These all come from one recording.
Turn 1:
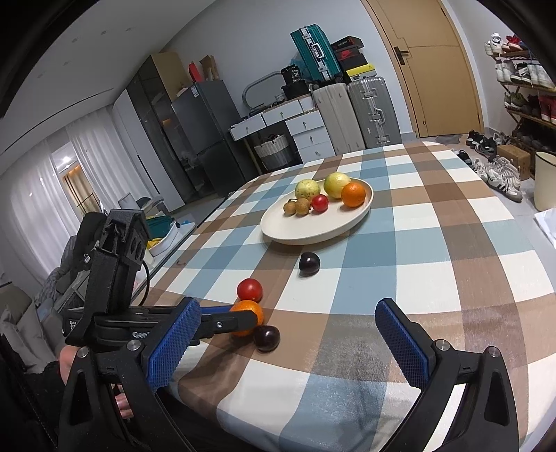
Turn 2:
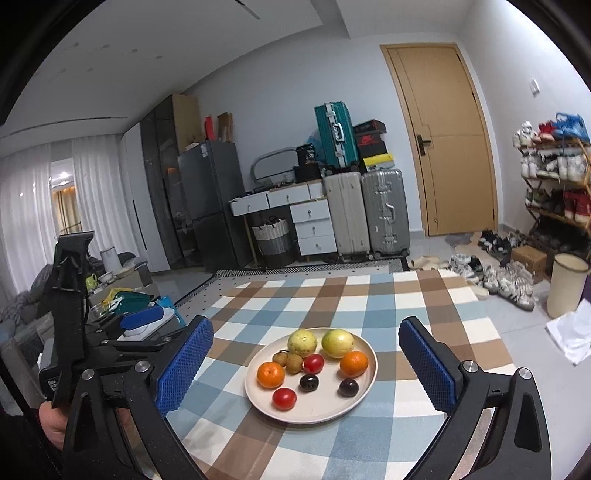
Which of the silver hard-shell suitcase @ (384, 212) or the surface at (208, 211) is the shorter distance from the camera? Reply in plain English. That's the silver hard-shell suitcase @ (384, 212).
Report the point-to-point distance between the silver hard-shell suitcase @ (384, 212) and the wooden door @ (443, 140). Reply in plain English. Somewhere around 1.345 metres.
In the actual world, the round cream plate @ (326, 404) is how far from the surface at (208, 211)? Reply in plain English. ~2.609 metres
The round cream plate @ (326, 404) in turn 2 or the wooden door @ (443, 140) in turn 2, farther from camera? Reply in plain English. The more distant is the wooden door.
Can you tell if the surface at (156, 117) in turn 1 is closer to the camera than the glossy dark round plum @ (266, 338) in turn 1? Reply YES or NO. NO
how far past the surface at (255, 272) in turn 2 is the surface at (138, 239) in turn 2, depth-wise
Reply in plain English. Roughly 0.427 metres.
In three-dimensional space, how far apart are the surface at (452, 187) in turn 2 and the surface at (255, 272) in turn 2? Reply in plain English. It's about 2.630 metres.
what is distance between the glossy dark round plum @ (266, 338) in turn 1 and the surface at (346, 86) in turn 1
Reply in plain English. About 2.313 metres, straight-line.
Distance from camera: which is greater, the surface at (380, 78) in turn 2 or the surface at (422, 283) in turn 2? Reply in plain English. It's the surface at (380, 78) in turn 2.
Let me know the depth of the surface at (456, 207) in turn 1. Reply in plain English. Maybe 0.244 metres.
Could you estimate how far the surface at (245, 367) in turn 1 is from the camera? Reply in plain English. Roughly 0.184 metres from the viewpoint.
